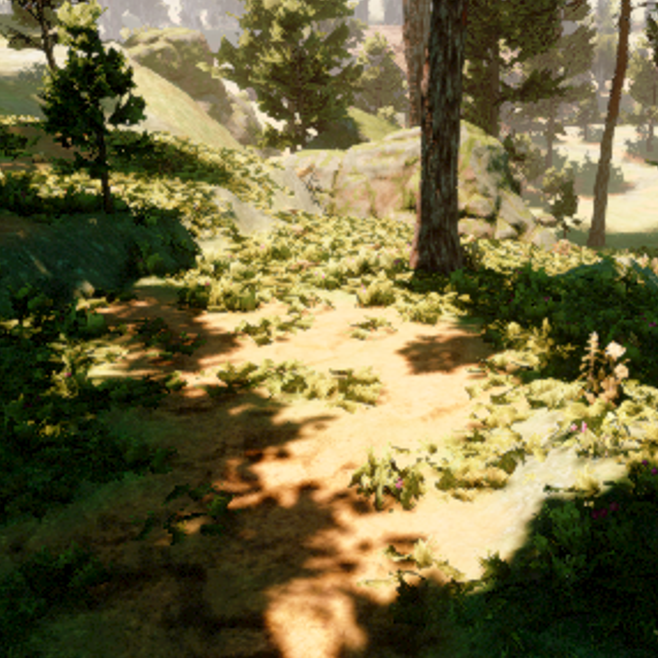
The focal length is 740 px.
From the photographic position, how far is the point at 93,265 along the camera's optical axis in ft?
41.8

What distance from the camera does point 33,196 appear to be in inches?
532

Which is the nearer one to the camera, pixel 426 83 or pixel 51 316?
pixel 51 316

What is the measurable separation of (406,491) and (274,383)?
285 cm

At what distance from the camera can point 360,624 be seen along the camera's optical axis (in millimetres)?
5291

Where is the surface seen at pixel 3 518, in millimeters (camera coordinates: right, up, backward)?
(-2610, -1511, -6605)

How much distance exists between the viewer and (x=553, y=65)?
67.1 m

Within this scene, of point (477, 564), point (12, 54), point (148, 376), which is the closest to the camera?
point (477, 564)

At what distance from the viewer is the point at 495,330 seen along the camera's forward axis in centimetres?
982

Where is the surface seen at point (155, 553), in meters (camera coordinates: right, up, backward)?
(-1.30, -1.71, -6.16)

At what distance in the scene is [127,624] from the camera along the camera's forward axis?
17.9 feet

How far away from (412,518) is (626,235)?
136 ft

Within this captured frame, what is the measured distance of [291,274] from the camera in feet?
44.6

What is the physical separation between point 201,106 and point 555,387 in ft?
179

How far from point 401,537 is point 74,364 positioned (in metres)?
5.22

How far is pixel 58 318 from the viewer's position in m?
10.8

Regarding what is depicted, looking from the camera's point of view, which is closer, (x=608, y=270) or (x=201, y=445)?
(x=201, y=445)

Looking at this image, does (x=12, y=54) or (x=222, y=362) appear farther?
(x=12, y=54)

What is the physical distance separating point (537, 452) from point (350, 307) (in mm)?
5668

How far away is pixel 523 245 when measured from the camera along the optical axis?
74.6 feet

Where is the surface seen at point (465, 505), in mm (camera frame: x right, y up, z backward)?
(1217, -1495, -6432)

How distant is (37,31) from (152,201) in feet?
171

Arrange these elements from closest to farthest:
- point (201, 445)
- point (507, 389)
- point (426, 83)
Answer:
point (201, 445), point (507, 389), point (426, 83)
